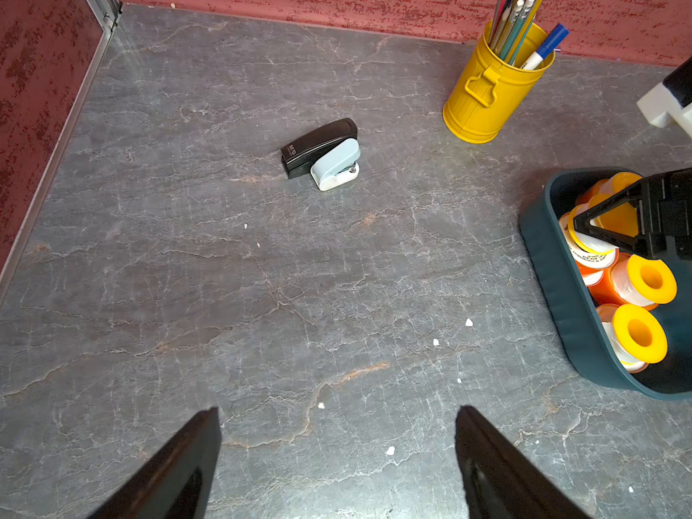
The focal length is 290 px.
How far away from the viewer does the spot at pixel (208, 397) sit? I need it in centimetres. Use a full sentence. The z-distance from the camera to the spot at pixel (208, 397) is 28.6 cm.
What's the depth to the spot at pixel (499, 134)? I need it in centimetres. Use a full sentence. Along the camera's viewing axis, the spot at pixel (499, 134) is 46.5 cm out.
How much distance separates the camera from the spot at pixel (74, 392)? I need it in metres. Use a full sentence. The spot at pixel (74, 392) sits 0.271 m from the camera.
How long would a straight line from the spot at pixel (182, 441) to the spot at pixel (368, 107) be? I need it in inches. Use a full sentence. The spot at pixel (368, 107) lies at a distance from the spot at pixel (182, 441) of about 18.2 in.
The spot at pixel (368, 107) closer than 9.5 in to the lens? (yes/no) No.
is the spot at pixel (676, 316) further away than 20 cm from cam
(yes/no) Yes.
